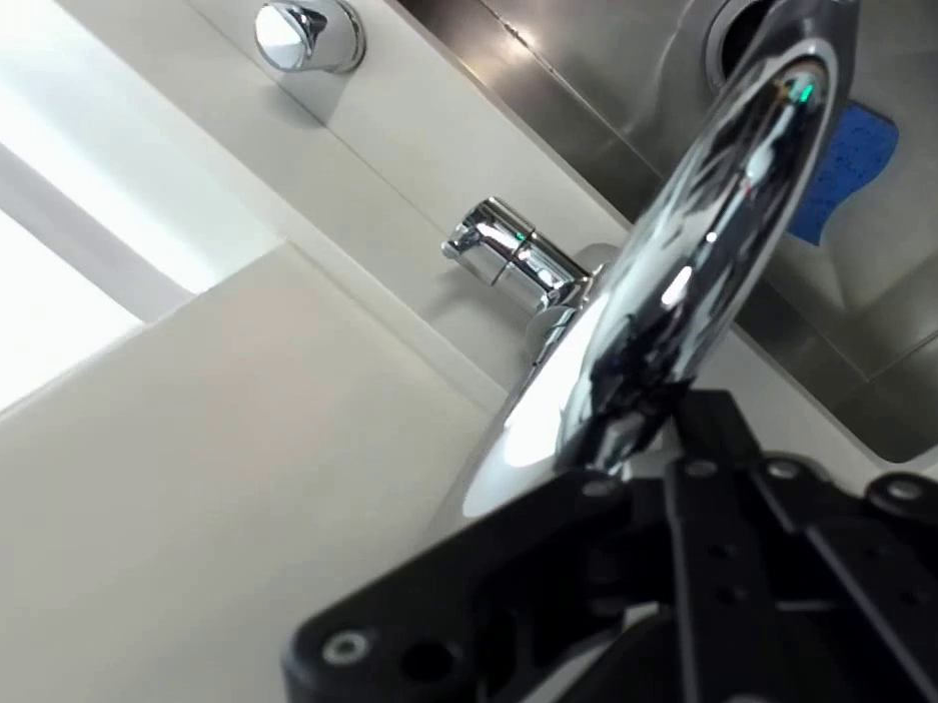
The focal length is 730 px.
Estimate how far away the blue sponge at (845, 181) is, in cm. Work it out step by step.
Real span ≈ 11.4 cm
Edges: (816, 244), (877, 114)
Apparent span = √((877 − 816)² + (244 − 114)²) = 144 px
Distance = focal length × real span ÷ apparent span = 730 × 11.4 ÷ 144 = 57.8 cm
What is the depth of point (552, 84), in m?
0.645
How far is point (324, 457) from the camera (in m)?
0.381
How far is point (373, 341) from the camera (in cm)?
45.6
